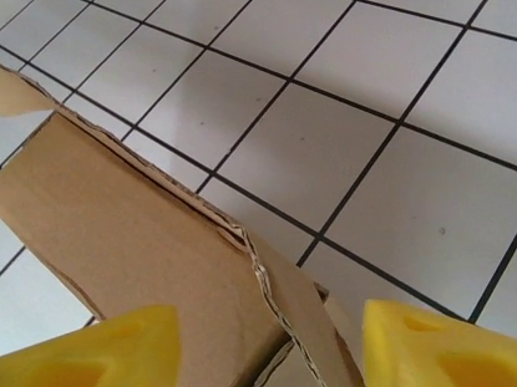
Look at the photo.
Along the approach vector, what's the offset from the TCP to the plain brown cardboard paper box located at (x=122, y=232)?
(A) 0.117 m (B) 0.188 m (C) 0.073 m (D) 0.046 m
C

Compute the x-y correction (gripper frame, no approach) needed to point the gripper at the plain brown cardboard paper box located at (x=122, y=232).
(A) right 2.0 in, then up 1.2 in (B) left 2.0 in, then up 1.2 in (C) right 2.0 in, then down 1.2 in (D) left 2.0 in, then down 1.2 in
D

